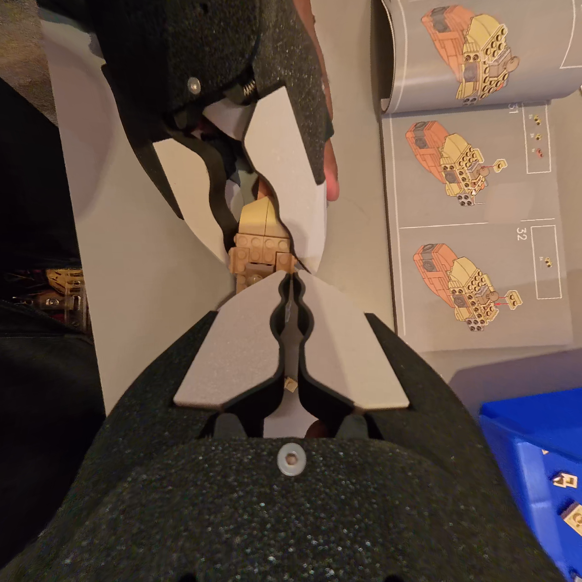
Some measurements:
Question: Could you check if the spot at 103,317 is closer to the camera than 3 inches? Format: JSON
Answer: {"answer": false}

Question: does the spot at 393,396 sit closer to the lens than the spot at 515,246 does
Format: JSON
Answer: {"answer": true}

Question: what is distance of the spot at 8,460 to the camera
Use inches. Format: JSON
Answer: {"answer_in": 7.1}

